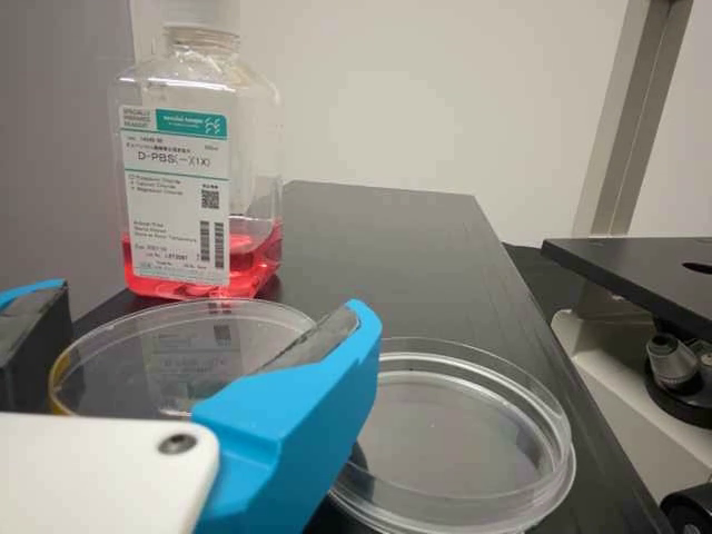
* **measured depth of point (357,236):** 42.2 cm.
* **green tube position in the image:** Green tube not visible.
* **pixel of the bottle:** (200,177)
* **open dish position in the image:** (468,444)
